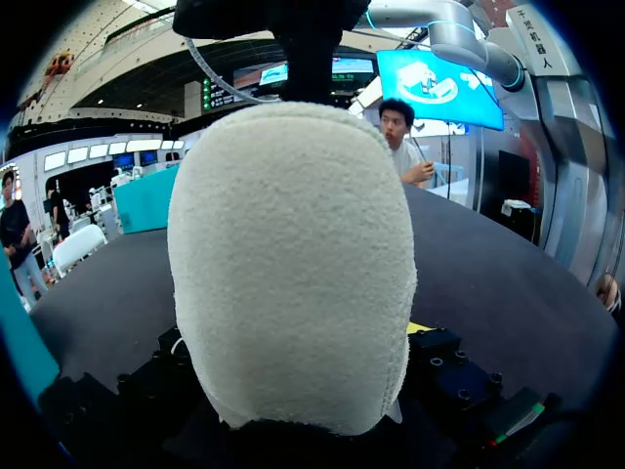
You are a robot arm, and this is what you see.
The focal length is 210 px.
What's the distance to point (381, 169) from the camera position (mm)? Format: JSON
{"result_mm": 43}

How do point (243, 315) and point (164, 199) compare, which is closer to the camera? Format: JSON
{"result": "point (243, 315)"}

Pick the nearer of point (377, 302) and point (381, 73). Format: JSON
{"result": "point (377, 302)"}

